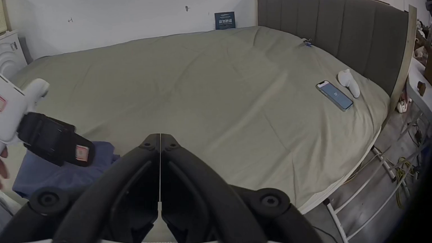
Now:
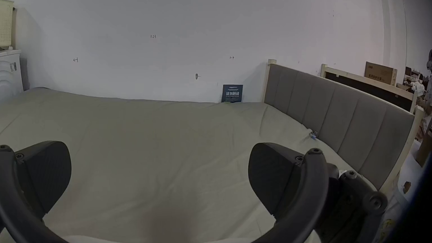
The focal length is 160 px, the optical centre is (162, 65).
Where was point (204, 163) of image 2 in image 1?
[200, 69]
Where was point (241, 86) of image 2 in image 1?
[232, 13]
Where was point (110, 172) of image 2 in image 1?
[113, 90]
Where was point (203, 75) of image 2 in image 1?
[193, 6]
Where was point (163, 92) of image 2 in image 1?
[157, 29]
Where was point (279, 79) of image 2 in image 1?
[267, 0]
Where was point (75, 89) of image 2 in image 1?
[75, 48]
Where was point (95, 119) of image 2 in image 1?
[97, 60]
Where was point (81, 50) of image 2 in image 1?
[73, 9]
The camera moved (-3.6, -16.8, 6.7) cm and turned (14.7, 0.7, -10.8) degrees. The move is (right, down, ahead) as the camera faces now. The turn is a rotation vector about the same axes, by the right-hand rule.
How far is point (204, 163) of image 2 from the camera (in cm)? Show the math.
Match in image 1: (200, 69)
Lens distortion: too large to triangulate
Depth ≈ 50.2 cm
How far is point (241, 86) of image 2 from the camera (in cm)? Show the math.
Match in image 1: (232, 13)
Lens distortion: too large to triangulate
Depth ≈ 118.8 cm
